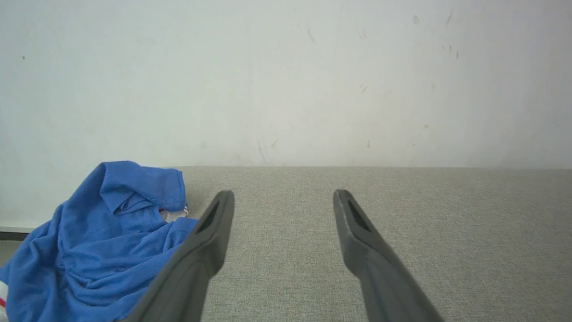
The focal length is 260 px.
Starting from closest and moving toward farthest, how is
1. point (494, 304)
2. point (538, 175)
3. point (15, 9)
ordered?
1. point (494, 304)
2. point (538, 175)
3. point (15, 9)

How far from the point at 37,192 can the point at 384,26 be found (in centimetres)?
104.3

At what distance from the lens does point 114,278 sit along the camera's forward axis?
249mm

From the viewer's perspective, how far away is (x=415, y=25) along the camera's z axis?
489mm

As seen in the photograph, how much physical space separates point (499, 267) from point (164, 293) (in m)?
0.338

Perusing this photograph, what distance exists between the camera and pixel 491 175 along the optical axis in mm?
448

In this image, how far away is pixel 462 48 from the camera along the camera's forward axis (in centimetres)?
50.1

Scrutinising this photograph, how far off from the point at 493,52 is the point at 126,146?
0.865 meters

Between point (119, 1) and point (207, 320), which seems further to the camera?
point (119, 1)

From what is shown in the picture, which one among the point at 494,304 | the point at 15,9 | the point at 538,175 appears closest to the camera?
the point at 494,304

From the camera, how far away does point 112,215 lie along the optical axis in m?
0.307

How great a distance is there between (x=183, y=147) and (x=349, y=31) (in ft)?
1.536

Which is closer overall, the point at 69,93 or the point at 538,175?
the point at 538,175

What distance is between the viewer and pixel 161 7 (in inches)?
19.87

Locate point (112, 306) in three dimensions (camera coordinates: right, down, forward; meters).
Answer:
(-0.159, 0.133, 0.235)

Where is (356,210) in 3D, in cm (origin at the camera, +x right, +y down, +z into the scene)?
(2.5, 1.8, 9.0)

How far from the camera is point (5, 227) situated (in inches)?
33.67

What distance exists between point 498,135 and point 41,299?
827 millimetres

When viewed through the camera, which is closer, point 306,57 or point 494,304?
point 494,304

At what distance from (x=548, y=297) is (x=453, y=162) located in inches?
17.22

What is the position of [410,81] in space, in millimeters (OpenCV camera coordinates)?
(265, -168, 540)

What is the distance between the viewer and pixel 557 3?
0.446m

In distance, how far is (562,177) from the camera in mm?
441
